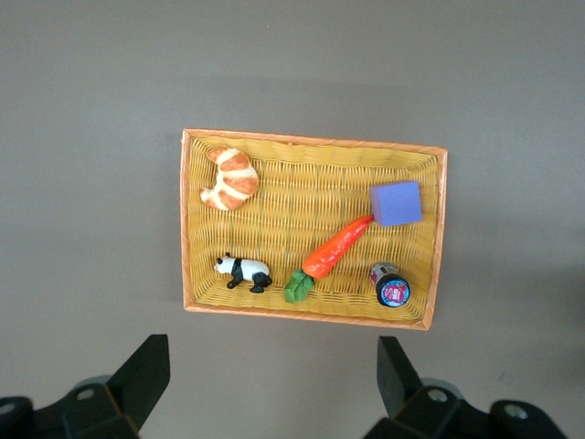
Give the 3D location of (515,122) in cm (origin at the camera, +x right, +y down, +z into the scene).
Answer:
(35.8, -16.4, 57.0)

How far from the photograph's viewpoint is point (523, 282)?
0.606 metres

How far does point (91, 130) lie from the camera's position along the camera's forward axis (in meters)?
0.589

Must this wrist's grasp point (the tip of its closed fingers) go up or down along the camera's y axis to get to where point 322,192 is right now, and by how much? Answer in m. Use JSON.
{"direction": "up", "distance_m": 0.113}

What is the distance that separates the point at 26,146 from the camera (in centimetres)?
59.5

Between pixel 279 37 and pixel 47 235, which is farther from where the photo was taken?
pixel 47 235

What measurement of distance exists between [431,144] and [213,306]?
1.448 feet

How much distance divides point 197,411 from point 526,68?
2.680ft

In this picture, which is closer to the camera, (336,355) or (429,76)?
(429,76)

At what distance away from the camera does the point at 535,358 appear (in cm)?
62.5

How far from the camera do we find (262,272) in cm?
58.0

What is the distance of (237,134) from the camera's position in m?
0.524

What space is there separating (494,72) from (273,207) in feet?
1.358

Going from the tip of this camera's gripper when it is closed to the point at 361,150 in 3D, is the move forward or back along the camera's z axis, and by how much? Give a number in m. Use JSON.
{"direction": "forward", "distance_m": 0.365}

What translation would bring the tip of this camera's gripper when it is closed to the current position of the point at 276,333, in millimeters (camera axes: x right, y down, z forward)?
(-23, 133, 466)

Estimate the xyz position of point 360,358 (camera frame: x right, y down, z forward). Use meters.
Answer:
(0.117, 0.243, 0.633)

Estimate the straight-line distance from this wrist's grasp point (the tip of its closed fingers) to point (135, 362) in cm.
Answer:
6.2

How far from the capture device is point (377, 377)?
150 millimetres

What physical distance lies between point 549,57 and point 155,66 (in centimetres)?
62.9

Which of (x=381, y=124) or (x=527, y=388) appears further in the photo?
(x=527, y=388)

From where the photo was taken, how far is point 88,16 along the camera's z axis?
1.849 feet

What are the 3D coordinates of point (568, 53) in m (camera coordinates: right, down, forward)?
(0.429, -0.267, 0.554)

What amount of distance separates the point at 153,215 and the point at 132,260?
0.292ft

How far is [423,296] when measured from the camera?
0.556 m

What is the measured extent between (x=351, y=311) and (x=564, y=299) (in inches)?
14.89
